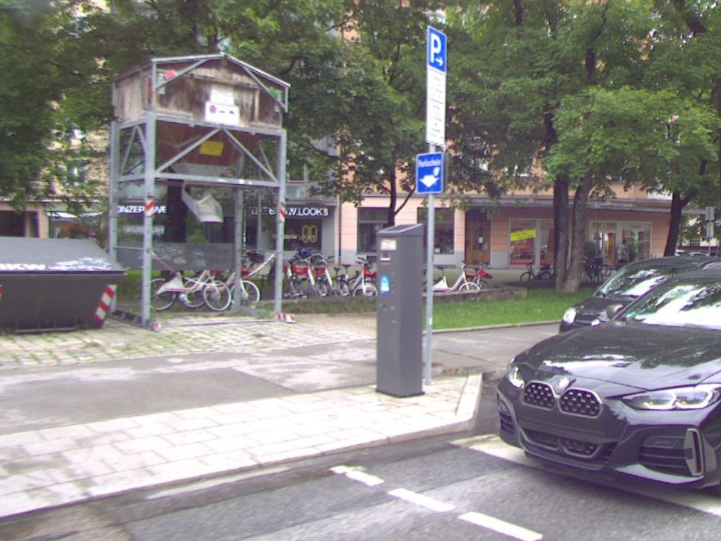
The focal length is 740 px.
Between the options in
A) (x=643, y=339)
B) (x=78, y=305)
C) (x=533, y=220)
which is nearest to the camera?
(x=643, y=339)

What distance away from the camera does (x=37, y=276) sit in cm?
1061

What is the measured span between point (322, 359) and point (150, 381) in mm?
2358

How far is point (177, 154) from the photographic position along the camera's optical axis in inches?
483

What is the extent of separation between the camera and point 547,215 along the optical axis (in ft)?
137

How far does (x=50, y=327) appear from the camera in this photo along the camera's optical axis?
11.2 metres

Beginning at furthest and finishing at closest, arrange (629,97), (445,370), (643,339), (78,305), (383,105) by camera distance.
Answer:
(383,105) > (629,97) > (78,305) > (445,370) > (643,339)

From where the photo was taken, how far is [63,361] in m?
9.02

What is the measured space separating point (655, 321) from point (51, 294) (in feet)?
28.0

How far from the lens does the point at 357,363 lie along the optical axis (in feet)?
31.4

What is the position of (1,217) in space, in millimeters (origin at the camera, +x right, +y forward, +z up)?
(-22200, 48745, 3265)

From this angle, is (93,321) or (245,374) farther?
(93,321)

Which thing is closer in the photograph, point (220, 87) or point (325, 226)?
point (220, 87)

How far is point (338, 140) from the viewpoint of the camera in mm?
16415

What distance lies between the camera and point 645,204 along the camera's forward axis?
138 ft

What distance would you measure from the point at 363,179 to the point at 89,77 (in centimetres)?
911

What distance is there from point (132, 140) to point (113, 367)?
17.8 feet

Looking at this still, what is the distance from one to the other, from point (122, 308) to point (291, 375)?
734cm

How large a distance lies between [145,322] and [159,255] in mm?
2085

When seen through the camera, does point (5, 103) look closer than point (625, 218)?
Yes

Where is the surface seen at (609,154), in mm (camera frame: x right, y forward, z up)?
(6361, 18254, 2844)

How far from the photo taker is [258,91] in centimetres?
1305

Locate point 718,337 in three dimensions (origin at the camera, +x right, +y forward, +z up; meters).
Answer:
(2.37, 4.68, -0.43)
